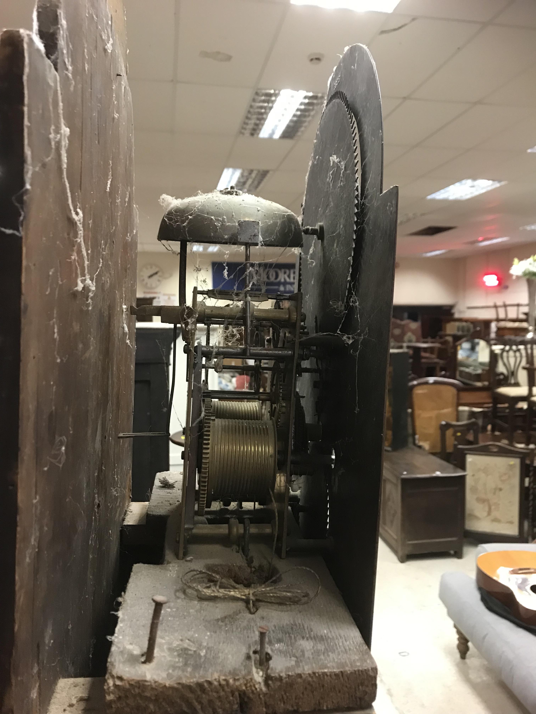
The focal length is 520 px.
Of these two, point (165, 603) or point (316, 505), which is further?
point (316, 505)

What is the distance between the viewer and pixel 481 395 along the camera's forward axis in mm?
5461

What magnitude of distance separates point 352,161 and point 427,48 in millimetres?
2292

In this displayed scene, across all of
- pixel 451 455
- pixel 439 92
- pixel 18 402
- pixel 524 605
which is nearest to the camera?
pixel 18 402

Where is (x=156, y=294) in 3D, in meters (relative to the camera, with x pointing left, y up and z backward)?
(1.84, 1.04, -8.55)

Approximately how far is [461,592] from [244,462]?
1.94 meters

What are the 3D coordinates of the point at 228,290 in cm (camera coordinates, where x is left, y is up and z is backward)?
(10, 16, -126)

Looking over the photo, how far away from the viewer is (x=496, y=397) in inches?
201

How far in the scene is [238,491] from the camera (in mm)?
1153

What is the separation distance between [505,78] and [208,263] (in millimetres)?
2320

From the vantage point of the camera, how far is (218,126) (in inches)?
162

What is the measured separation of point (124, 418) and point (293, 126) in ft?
11.2

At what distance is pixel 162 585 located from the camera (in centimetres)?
100

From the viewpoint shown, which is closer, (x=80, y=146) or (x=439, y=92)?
(x=80, y=146)

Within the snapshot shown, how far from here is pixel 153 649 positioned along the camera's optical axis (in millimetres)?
792

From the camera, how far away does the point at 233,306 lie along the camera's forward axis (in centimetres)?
115

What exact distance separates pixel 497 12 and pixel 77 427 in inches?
114

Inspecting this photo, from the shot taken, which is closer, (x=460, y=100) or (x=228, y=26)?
(x=228, y=26)

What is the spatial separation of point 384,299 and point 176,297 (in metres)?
6.29

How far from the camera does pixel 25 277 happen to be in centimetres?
61

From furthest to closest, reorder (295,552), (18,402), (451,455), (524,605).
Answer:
(451,455) → (524,605) → (295,552) → (18,402)

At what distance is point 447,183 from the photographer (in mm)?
5676

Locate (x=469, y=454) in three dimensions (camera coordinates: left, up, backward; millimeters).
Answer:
(-1439, -698, -3684)
